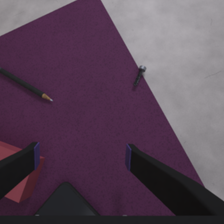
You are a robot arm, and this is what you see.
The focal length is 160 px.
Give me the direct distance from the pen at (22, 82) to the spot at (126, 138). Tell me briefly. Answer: distance from the pen at (22, 82) to the spot at (126, 138) is roughly 168 mm
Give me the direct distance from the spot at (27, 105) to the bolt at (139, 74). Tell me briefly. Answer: distance from the spot at (27, 105) to the bolt at (139, 74) is roughly 165 mm
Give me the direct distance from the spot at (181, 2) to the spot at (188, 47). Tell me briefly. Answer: distance from the spot at (181, 2) to the spot at (188, 47) is roughly 77 mm
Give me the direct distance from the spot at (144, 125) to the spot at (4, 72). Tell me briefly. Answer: distance from the spot at (144, 125) to the spot at (4, 72) is roughly 218 mm
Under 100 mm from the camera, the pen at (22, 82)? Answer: No.
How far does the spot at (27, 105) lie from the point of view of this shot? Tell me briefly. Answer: In this image, the depth of the spot at (27, 105) is roughly 227 mm.
